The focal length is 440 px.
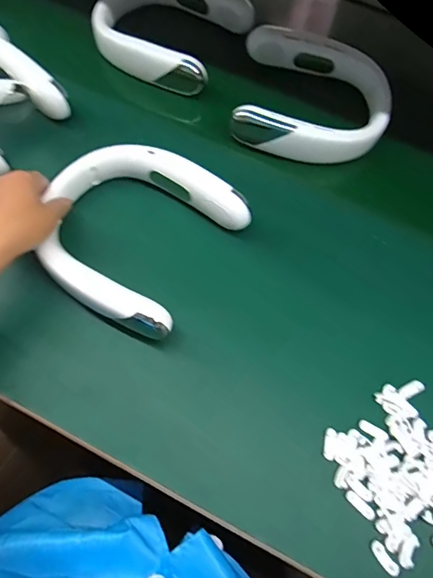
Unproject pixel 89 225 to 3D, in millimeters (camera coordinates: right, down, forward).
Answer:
(-149, -75, 521)

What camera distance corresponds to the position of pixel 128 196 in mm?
525

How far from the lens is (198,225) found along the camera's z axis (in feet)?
1.76

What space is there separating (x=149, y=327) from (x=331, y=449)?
0.689 ft

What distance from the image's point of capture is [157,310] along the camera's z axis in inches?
17.14

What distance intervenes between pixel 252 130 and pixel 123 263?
235 millimetres

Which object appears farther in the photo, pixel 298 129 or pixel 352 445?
pixel 298 129

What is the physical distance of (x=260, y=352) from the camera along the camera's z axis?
1.761 feet

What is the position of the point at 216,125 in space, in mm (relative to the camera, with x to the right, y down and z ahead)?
(-1, -245, 663)

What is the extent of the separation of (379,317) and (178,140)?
13.81 inches

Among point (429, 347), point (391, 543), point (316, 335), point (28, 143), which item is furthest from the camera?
point (28, 143)

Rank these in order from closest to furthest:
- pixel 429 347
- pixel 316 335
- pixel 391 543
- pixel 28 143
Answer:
pixel 391 543
pixel 429 347
pixel 316 335
pixel 28 143

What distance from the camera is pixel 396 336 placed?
49.4 cm

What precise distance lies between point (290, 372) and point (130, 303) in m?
0.22

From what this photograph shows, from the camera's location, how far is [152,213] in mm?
531

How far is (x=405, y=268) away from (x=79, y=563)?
450 mm

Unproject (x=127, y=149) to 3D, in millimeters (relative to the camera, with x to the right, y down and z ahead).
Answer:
(-101, -159, 504)

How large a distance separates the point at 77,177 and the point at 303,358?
33.5cm

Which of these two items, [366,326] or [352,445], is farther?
[366,326]

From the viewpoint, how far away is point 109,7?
0.66 metres

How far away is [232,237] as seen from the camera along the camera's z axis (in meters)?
0.54

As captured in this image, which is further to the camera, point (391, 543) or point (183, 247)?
point (183, 247)

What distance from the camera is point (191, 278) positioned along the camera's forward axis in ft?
1.78
